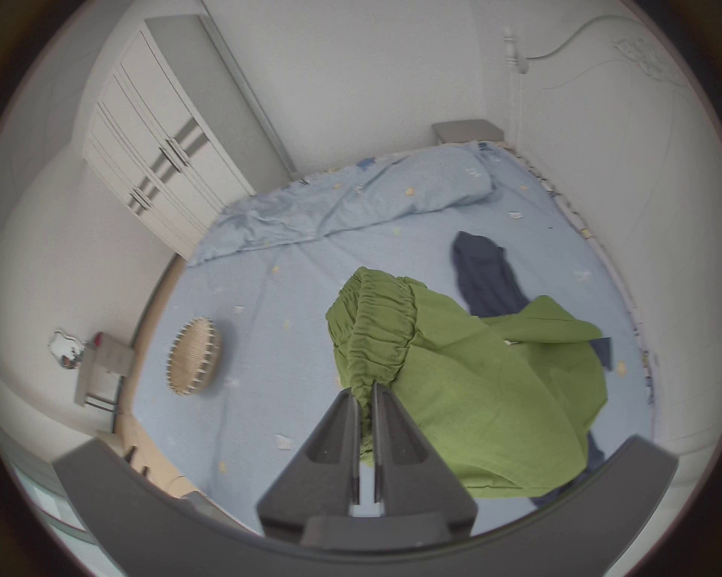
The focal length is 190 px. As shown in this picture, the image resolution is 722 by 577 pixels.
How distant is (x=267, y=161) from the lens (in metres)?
1.22

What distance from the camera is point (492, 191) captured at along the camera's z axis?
491 mm

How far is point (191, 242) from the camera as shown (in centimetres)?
157.1

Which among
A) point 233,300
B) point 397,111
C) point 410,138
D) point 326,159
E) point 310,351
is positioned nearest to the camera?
point 310,351

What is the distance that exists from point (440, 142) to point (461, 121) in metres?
0.31

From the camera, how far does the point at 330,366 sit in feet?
1.35

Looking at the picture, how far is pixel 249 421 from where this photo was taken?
38.8 cm

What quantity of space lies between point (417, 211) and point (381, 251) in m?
0.19

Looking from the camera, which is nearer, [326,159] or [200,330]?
[200,330]

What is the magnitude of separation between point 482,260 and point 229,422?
750 millimetres

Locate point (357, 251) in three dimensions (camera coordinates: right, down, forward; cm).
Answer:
(-1.0, -11.3, 57.6)

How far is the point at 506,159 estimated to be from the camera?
60.8cm

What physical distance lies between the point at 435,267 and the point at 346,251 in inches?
10.46

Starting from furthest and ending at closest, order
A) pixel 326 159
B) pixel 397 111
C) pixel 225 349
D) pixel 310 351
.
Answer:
pixel 326 159
pixel 397 111
pixel 225 349
pixel 310 351

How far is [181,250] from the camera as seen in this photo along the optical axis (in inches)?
66.16

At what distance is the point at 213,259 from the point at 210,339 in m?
0.64

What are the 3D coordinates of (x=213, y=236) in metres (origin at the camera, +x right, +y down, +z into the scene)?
(-0.838, -0.299, 0.929)

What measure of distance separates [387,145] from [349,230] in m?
1.09

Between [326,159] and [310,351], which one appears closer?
[310,351]

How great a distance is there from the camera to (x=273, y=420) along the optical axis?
0.38 metres

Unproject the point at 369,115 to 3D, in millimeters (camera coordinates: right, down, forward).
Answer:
(62, -1195, 1069)

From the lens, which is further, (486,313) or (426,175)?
(426,175)

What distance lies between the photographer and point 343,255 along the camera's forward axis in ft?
1.92
